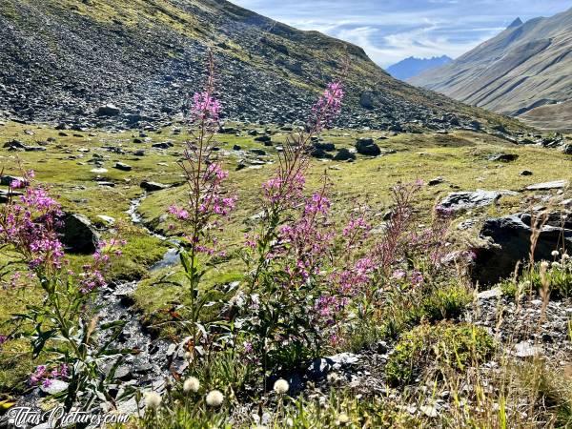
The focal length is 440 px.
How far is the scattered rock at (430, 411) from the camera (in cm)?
459.2
